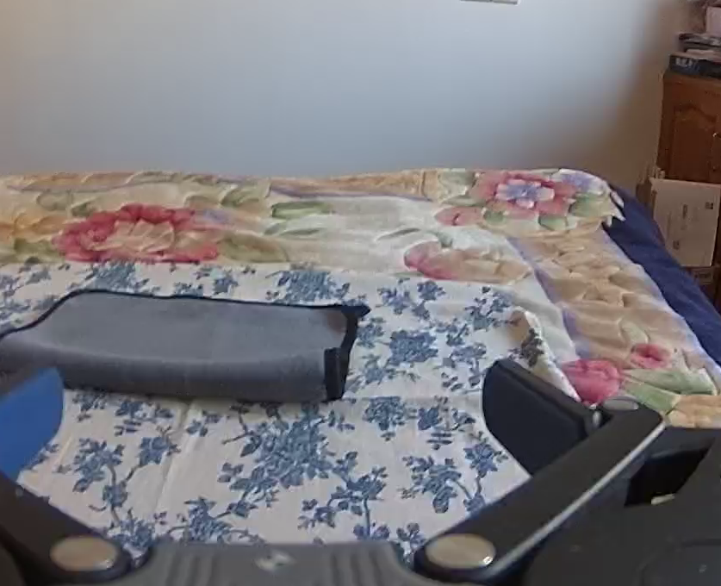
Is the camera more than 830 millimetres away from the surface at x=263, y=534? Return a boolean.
false

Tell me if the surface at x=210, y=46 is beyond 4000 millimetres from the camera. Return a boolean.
false

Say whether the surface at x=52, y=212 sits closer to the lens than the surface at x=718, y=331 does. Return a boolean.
false

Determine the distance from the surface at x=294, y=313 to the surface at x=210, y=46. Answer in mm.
about 1358 millimetres

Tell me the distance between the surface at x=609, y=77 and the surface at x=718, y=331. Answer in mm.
about 1318 millimetres

